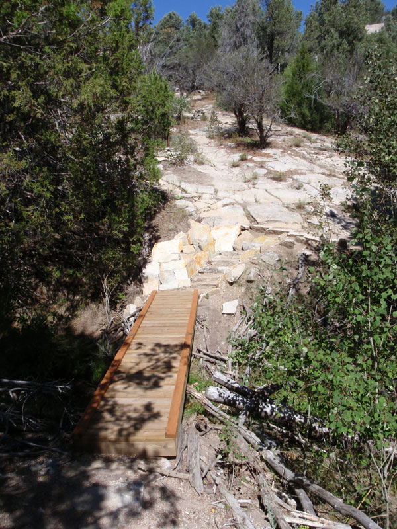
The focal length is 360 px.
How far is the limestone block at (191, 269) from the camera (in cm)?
670.3
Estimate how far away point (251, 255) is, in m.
6.543
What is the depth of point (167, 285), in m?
6.465
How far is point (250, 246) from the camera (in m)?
6.902
